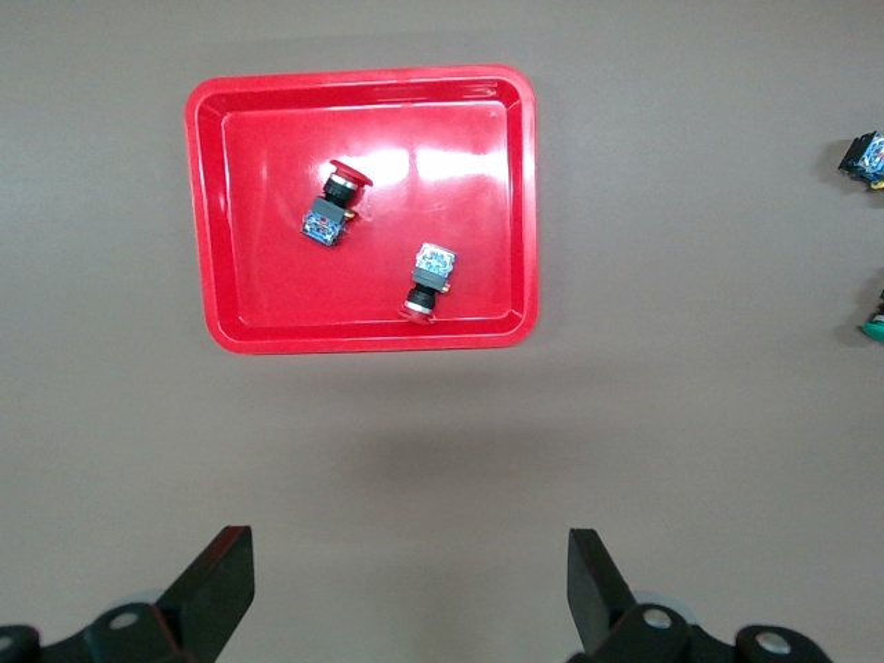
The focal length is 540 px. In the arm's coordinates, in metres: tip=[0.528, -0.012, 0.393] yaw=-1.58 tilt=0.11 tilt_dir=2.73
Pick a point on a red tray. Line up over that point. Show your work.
Red tray: pixel (439, 137)
Spot straight below the gripper: (452, 327)
Error right in the image ≈ -0.011 m
Error up in the image ≈ 0.188 m
Image right, in the arm's axes = (cos(yaw), sin(yaw)) = (cos(-1.58), sin(-1.58)) = (-0.009, -1.000)
Image up, in the arm's axes = (-sin(yaw), cos(yaw)) = (1.000, -0.009)
Move = error right × image right + error up × image up = -0.011 × (-0.009, -1.000) + 0.188 × (1.000, -0.009) = (0.188, 0.009) m
Target = tip + move = (0.528, -0.012) + (0.188, 0.009) = (0.716, -0.003) m
Length of the move = √(0.188² + 0.009²) = 0.188 m
Already lined up (within 0.02 m)? 0.188 ≥ 0.02, so no
